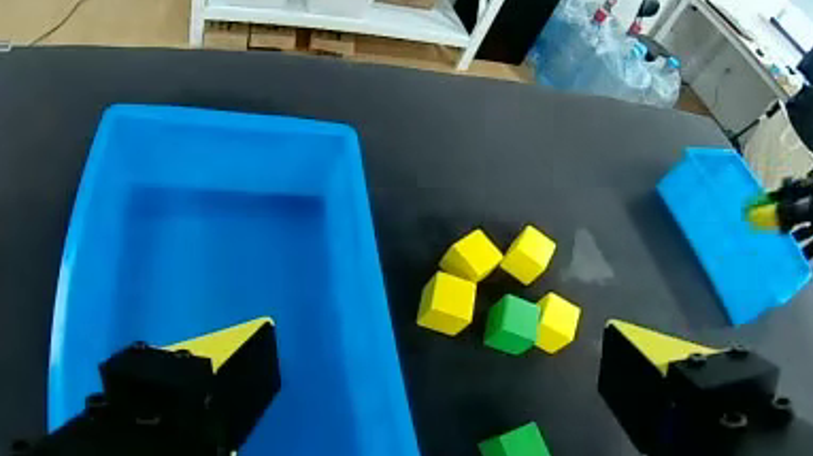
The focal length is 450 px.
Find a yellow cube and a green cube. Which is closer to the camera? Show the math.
Yellow cube: pixel (448, 297), depth ≈ 29.0 cm
Green cube: pixel (513, 452), depth ≈ 22.7 cm
Comparison: 22.7 < 29.0
Closer to the camera: green cube
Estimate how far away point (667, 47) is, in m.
2.646
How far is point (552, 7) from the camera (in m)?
1.914
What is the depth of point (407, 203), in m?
0.367
